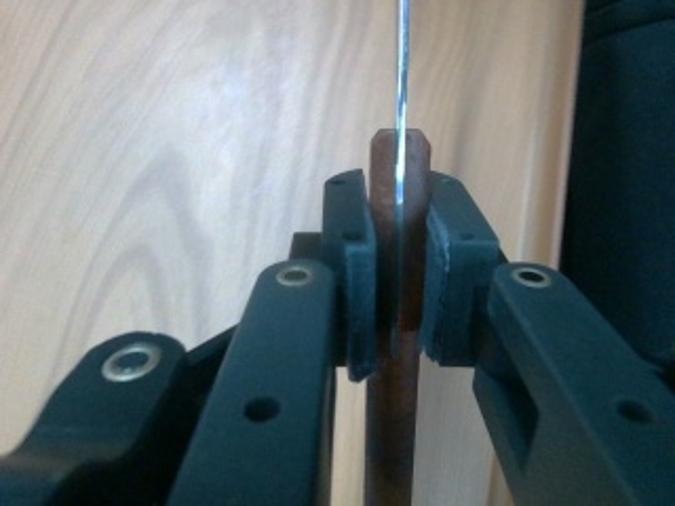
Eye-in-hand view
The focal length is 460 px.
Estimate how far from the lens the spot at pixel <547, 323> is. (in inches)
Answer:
2.6
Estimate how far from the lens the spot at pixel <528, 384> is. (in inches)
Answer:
2.5
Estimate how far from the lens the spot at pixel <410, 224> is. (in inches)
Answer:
3.6
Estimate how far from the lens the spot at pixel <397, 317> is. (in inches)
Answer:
3.8
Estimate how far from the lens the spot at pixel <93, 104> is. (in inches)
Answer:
6.9
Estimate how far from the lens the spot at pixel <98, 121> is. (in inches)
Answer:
6.8
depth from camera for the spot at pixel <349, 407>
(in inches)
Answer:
5.9
